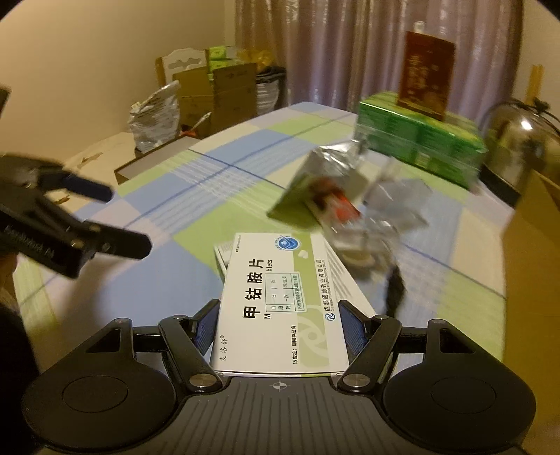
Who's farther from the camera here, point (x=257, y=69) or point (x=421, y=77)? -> point (x=257, y=69)
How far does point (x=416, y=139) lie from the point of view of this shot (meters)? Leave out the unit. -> 0.411
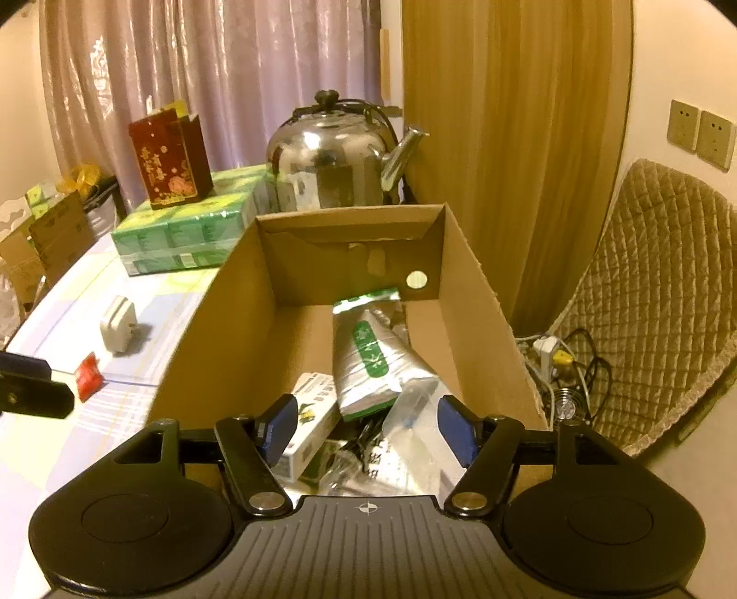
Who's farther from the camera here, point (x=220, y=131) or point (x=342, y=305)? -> point (x=220, y=131)
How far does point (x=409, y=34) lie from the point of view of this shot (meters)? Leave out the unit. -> 0.447
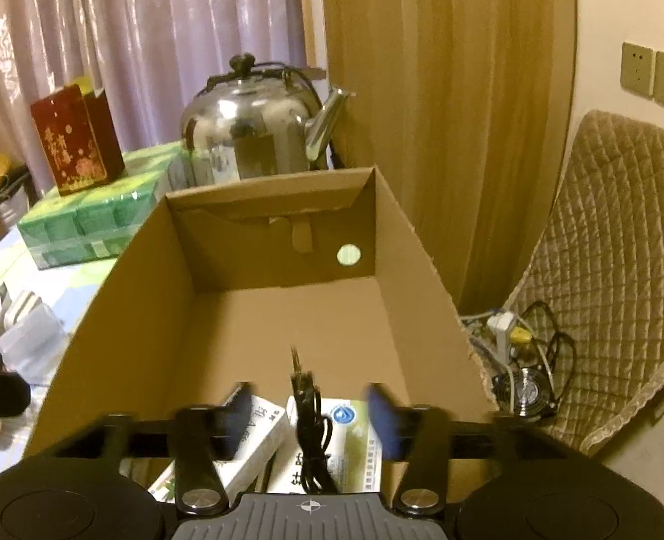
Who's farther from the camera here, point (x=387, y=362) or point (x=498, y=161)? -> point (x=498, y=161)
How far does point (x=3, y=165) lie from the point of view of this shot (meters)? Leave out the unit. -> 1.121
